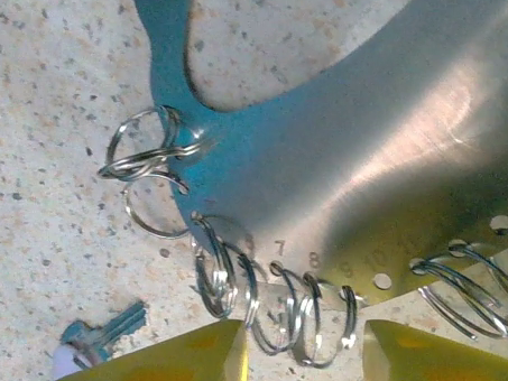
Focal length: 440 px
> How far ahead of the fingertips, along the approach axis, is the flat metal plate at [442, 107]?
Estimated 0.022 m.
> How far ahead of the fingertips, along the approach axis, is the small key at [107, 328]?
Estimated 0.048 m.
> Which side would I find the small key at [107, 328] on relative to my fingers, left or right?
Left, as far as I can tell.
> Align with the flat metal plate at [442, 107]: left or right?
I'd say right.
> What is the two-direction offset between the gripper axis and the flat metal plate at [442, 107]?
Go 0.029 m to the right and 0.045 m up.
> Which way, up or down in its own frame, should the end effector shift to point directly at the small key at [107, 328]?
In the gripper's frame, pointing straight at the small key at [107, 328] requires the gripper to move down.
